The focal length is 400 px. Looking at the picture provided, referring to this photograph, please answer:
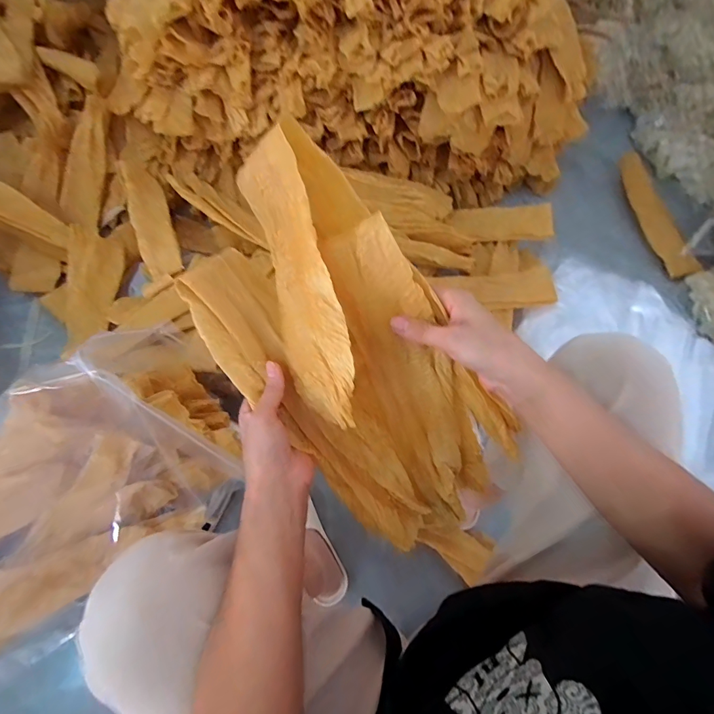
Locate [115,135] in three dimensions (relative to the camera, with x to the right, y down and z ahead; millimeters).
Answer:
(-561, -515, 925)

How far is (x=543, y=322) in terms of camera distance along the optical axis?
83.2 cm

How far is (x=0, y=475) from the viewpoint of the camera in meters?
0.466

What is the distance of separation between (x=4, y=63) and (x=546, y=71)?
1.142m

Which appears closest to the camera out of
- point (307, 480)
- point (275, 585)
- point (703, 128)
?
point (275, 585)

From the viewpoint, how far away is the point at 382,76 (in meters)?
0.722

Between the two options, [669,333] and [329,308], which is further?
[669,333]

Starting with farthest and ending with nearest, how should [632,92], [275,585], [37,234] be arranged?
[632,92]
[37,234]
[275,585]

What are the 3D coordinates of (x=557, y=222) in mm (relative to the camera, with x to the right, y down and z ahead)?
(546, -366, 1082)

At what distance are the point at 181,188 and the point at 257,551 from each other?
803 millimetres

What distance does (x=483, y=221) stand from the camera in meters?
0.920

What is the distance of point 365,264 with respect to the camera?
0.331 meters

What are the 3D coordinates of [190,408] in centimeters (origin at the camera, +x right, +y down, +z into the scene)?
(-26.8, 8.3, 64.3)

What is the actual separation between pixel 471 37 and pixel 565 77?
0.766 feet

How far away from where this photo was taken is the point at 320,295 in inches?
12.73

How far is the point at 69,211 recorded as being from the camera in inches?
34.04

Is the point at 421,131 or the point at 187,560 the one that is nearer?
the point at 187,560

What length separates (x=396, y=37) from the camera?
2.361ft

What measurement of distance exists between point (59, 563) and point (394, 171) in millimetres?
886

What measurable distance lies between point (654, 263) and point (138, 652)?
1214mm

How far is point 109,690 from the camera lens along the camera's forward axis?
11.09 inches

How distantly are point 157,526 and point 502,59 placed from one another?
1.029 metres

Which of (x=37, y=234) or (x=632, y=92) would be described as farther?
(x=632, y=92)
